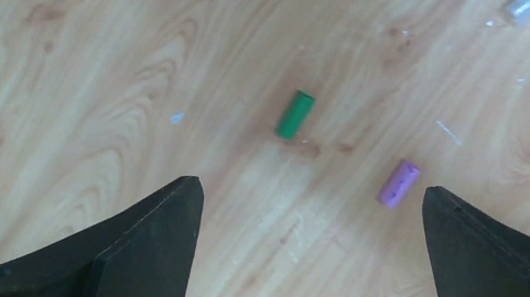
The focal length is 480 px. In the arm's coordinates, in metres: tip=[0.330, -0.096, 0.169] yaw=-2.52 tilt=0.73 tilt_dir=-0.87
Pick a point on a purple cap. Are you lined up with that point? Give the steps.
Purple cap: at (404, 175)
Where the gripper would land if lowered vertically: (330, 125)
Offset right in the image ≈ 0.048 m
Offset up in the image ≈ -0.029 m
Image right, in the arm's axes = (cos(yaw), sin(yaw)) = (cos(-2.52), sin(-2.52)) = (-0.813, -0.582)
Image up, in the arm's axes = (-sin(yaw), cos(yaw)) = (0.582, -0.813)
Move = offset right · image right + offset up · image up = 0.048 · (-0.813, -0.582) + (-0.029) · (0.582, -0.813) = (-0.056, -0.004) m
New position = tip + move = (0.330, -0.096) + (-0.056, -0.004) = (0.274, -0.100) m
Distance to move = √((-0.056)² + (-0.004)²) = 0.056 m
Lined up (within 0.02 m)? 0.056 ≥ 0.02, so no
